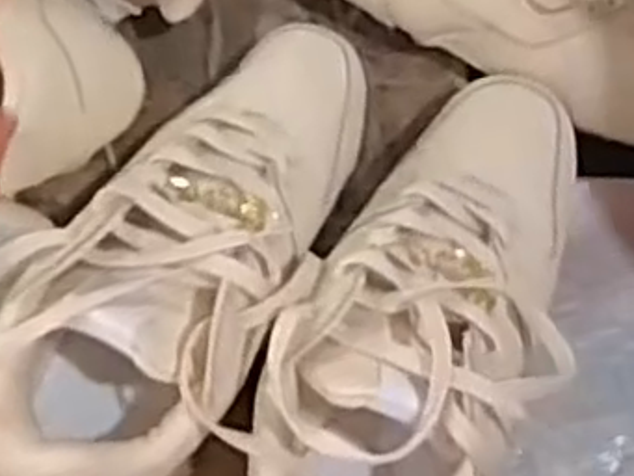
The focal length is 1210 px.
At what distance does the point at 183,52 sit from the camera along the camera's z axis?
0.61 meters

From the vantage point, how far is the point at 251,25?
61.7 centimetres

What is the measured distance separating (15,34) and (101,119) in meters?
0.05

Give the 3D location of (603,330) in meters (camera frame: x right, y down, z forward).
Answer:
(0.138, 0.044, 0.580)

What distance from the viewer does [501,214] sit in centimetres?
52.4

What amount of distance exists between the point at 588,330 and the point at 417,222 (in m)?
0.12

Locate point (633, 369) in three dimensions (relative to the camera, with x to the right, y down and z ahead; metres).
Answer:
(0.151, 0.062, 0.575)

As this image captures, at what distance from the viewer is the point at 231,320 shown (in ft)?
1.55

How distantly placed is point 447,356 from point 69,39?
0.21 m

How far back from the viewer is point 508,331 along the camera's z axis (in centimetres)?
49.7

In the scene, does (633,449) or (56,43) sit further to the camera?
(633,449)

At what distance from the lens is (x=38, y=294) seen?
1.593ft

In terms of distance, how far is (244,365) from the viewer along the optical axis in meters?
0.48

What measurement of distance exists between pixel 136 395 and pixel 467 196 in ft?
0.56

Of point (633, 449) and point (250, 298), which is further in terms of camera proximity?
point (633, 449)

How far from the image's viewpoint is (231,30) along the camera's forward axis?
0.61m

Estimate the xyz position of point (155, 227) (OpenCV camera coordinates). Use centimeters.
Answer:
(-6.7, -0.4, 50.2)

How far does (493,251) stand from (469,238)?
0.01 metres

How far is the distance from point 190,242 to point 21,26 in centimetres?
11.7

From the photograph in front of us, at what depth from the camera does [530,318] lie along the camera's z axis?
1.674 feet
